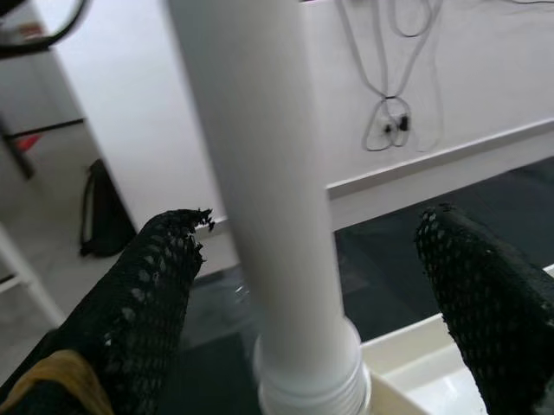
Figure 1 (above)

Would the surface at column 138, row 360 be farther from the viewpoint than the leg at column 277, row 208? nope
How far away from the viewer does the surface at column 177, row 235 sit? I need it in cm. The camera is 8.4 cm from the surface at column 177, row 235.
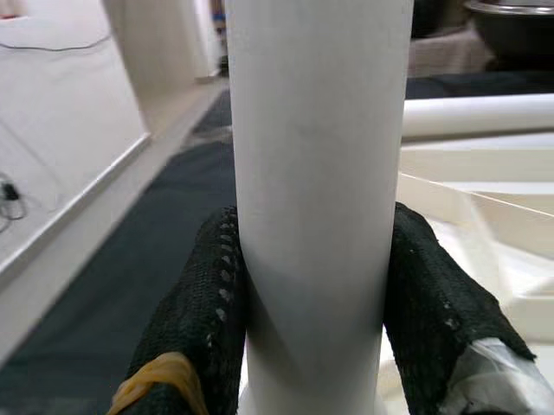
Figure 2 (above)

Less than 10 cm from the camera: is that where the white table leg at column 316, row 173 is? yep
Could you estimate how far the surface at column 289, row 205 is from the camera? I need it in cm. 6.3 cm.
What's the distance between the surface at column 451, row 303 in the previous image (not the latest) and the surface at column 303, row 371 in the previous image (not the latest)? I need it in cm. Just about 7.5 cm.
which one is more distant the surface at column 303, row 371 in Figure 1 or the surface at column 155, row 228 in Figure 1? The surface at column 303, row 371 in Figure 1 lies farther out.
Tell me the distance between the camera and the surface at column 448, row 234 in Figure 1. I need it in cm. Roughly 8.1 cm.
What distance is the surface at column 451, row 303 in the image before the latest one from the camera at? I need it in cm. Roughly 8.0 cm from the viewpoint.
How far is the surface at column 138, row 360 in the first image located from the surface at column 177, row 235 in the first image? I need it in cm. About 3.0 cm apart.
